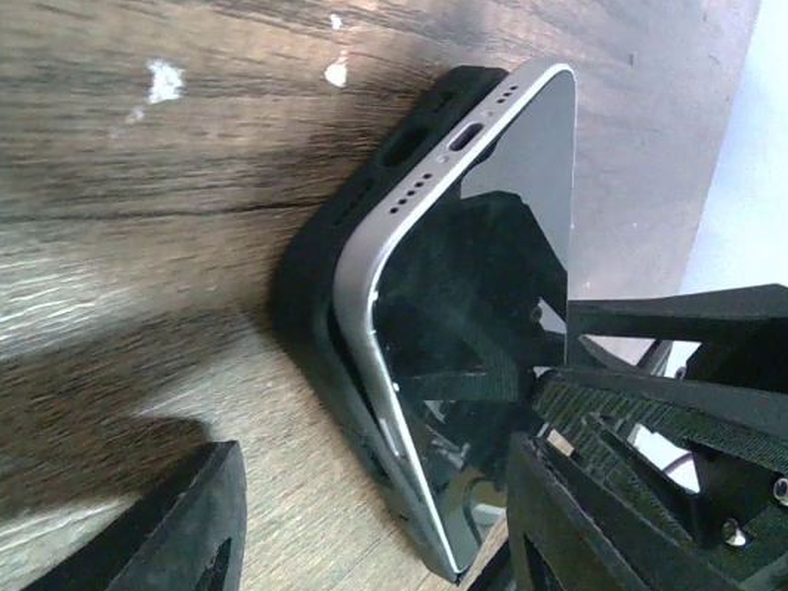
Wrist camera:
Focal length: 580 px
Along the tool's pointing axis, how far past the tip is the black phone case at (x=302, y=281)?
About 0.011 m.

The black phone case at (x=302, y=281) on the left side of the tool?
yes

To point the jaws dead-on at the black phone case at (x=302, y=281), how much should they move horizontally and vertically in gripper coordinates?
0.012 m to the left, 0.030 m up.

